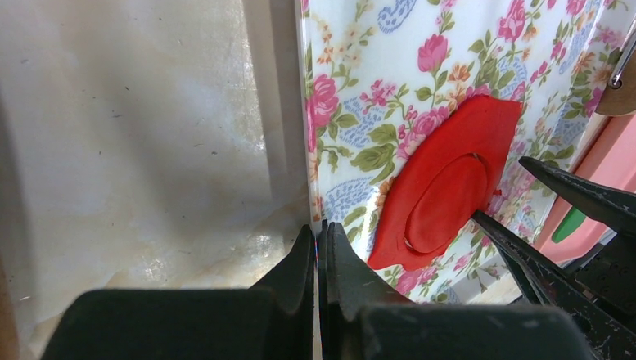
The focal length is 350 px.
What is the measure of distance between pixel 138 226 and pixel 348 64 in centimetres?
8.5

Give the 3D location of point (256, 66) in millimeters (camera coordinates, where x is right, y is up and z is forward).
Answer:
(-18, 34, 106)

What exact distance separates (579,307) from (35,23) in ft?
0.761

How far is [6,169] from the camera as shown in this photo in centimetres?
8.4

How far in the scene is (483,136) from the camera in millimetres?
182

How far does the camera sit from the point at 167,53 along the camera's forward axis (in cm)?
9.1

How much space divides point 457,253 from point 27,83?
0.805 feet

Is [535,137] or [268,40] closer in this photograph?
[268,40]

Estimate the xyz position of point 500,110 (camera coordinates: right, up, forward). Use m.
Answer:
(0.094, 0.035, 0.180)

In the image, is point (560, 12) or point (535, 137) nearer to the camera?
point (560, 12)

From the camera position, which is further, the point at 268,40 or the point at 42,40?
the point at 268,40

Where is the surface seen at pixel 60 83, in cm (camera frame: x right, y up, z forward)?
(-5.9, 2.2, 8.2)

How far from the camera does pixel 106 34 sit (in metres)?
0.082

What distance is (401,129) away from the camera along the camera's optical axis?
0.484 ft

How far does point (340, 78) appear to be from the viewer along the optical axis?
11.9 centimetres

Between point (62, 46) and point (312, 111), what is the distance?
68 mm

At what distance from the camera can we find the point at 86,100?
0.282 ft

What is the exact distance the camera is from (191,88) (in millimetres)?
98

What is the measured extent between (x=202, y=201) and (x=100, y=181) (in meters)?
0.031

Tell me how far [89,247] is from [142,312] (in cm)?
8.8

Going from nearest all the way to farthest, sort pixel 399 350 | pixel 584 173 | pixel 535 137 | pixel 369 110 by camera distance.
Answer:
pixel 399 350, pixel 369 110, pixel 535 137, pixel 584 173

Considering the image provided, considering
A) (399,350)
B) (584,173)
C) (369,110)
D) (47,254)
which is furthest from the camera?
(584,173)

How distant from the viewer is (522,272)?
21.9 centimetres
